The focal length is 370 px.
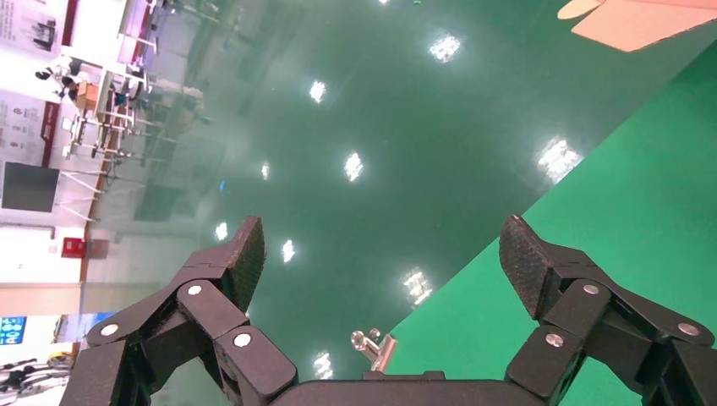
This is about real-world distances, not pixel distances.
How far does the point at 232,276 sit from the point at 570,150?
0.431 m

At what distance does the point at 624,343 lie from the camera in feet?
0.317

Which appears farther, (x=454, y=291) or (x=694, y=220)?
(x=454, y=291)

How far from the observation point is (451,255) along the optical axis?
0.544 m

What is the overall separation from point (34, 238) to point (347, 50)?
431.4 cm

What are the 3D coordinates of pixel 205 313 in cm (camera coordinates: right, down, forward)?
(-4.0, 2.8, 9.6)

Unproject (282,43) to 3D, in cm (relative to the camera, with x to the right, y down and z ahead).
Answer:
(-23.3, -49.9, 111.3)

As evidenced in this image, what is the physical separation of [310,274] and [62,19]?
178.58 inches

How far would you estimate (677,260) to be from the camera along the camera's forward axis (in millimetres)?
283

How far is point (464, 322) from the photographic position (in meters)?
0.411

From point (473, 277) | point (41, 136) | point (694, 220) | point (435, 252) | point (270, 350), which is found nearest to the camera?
point (270, 350)

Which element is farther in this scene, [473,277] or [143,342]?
[473,277]

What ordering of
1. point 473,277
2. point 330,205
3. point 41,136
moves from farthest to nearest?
point 41,136, point 330,205, point 473,277

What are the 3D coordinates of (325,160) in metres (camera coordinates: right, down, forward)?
(-0.079, -0.108, 0.844)

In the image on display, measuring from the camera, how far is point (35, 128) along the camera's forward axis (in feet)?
12.543

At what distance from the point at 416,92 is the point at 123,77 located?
3825 mm

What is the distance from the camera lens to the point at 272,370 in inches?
3.08

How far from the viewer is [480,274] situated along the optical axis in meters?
0.406

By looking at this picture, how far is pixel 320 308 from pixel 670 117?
2.123ft

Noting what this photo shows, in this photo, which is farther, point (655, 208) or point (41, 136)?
point (41, 136)

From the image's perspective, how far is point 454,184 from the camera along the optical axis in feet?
1.826

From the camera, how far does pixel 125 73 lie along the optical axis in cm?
347.5

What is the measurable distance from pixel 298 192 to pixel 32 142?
444.8 centimetres
